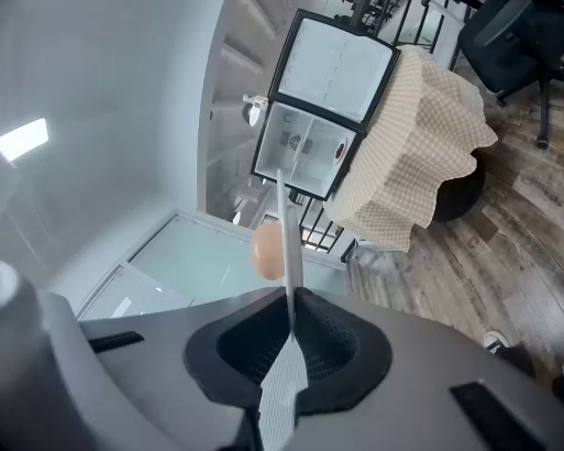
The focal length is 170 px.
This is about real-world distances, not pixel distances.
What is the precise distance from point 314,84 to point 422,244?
1.319m

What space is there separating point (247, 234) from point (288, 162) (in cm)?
136.4

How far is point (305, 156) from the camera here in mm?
993

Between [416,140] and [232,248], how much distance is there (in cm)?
205.6

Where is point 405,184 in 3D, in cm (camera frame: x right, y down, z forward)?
(40.8, -13.2, 45.6)

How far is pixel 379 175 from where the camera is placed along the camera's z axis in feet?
1.614

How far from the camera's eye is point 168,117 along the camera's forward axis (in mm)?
1466

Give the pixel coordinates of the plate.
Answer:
[288, 220]

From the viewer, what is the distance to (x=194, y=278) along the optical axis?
5.511 ft

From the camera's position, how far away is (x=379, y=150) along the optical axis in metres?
0.520

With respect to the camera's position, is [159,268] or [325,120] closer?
[325,120]

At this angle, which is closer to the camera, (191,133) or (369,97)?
(369,97)

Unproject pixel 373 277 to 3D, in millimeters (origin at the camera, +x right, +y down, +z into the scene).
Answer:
(951, 568, 1577)

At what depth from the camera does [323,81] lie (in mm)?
524

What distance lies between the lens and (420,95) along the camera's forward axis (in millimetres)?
313

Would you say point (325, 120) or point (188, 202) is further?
point (188, 202)

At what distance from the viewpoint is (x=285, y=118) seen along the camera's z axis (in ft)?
2.835

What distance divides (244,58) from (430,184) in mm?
4589
